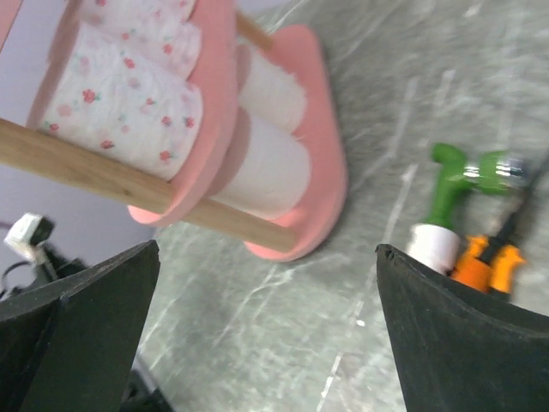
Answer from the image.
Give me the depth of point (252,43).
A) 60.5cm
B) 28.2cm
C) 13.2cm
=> A
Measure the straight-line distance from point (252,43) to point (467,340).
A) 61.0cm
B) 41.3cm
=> A
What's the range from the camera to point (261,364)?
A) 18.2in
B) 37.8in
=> A
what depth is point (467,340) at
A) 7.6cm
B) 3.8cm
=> A
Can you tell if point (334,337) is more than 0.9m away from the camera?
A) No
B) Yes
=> A
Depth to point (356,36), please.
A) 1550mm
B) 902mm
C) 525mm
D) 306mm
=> C
